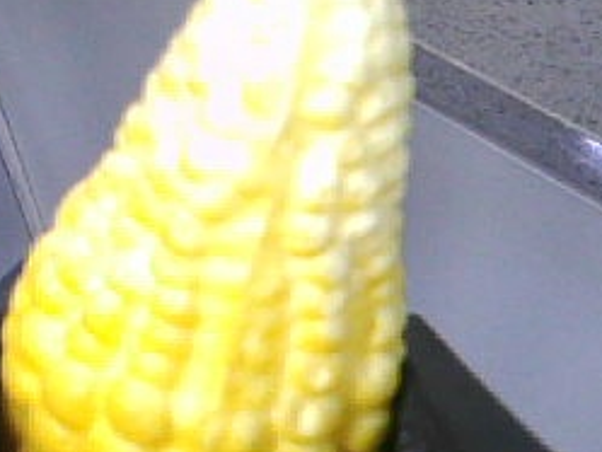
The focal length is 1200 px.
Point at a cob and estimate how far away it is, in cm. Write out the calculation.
Location: (201, 339)
Edge pixels: (10, 309), (402, 348)
Span in the image = sqrt((402 - 10)^2 + (348 - 309)^2) = 394 px
True span: about 3.4 cm
Distance from the camera = focal length * true span / span in the image = 1200 * 3.4 / 394 = 10.4 cm
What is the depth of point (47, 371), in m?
0.100
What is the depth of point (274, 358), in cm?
9.7
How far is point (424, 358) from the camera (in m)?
0.105
